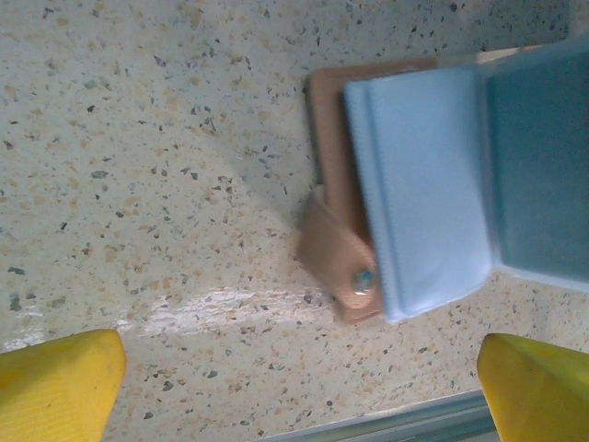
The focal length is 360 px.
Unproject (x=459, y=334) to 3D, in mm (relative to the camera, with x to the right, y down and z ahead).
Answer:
(87, 60, 187)

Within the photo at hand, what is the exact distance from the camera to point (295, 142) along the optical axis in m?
0.136

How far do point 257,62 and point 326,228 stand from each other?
64mm

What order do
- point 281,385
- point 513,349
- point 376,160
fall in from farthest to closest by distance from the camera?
1. point 281,385
2. point 376,160
3. point 513,349

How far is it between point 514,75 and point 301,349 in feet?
0.445

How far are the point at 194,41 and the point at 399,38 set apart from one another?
0.082m

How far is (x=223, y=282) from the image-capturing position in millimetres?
134

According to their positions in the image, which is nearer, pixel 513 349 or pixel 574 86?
pixel 513 349

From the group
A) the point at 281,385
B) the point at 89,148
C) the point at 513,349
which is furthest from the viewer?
the point at 281,385

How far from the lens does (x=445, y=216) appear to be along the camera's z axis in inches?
5.72

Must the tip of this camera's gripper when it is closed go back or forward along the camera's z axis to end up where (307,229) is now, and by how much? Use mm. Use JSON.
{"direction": "forward", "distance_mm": 47}

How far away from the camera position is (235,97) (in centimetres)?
12.5

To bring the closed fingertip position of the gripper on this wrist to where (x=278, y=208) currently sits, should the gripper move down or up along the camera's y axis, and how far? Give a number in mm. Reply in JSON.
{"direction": "up", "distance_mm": 39}

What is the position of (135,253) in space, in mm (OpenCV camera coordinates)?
(-54, 11, 121)

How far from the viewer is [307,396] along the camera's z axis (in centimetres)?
15.8

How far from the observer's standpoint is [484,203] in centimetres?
15.3

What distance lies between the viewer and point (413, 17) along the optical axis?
0.145m

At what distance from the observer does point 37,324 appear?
0.114m

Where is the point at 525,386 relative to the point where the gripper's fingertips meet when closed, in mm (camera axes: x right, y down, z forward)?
(48, 1, -18)

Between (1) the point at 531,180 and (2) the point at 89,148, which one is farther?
(1) the point at 531,180

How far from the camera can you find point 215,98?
4.81 inches

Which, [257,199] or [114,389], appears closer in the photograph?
[114,389]

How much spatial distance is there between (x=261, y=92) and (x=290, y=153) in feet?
0.079

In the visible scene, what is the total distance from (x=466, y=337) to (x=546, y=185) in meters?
0.095

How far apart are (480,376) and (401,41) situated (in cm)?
12.5

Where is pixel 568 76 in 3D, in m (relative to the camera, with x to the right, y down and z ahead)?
(0.088, -0.046, 0.115)

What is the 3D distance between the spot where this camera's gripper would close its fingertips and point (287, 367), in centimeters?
6.5
